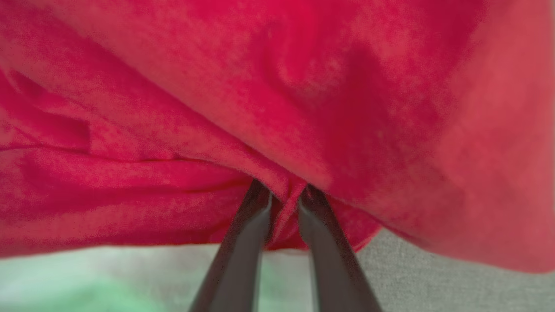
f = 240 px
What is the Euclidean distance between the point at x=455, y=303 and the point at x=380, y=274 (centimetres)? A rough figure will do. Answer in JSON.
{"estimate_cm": 3}

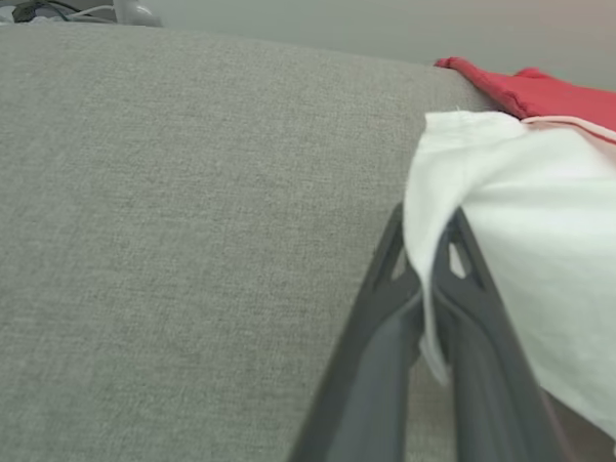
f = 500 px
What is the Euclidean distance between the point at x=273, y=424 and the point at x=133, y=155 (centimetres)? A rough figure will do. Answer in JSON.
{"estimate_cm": 15}

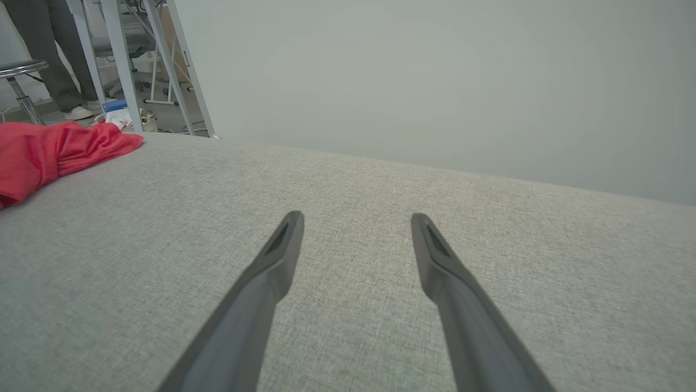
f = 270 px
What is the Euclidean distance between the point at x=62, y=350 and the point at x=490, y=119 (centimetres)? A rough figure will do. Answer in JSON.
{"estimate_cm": 57}

